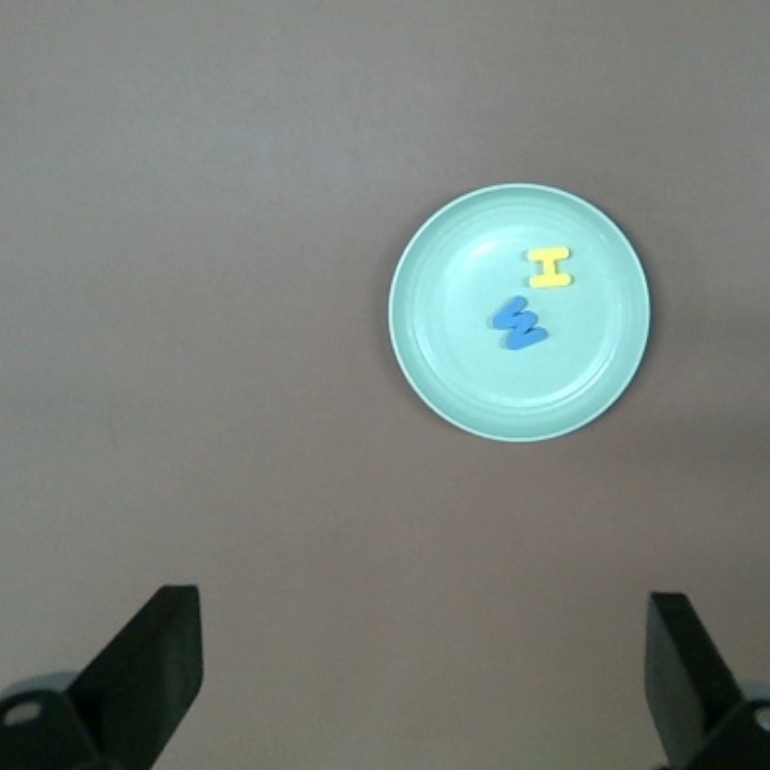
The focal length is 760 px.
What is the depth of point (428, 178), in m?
0.594
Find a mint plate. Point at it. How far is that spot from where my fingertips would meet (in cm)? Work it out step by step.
Where the fingertips would meet: at (425, 631), depth ≈ 16.4 cm
Mint plate: at (427, 335), depth ≈ 60.4 cm
Ahead = object depth − fingertip depth = 60.4 − 16.4 = 44.0 cm
Right of the fingertips ≈ -2.6 cm
Down from the fingertips ≈ -7.0 cm
Total distance = √(ahead² + right² + down²) = √(44.0² + (-2.6)² + (-7.0)²) = 44.6 cm
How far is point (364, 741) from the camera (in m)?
0.684
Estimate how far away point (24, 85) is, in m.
0.607
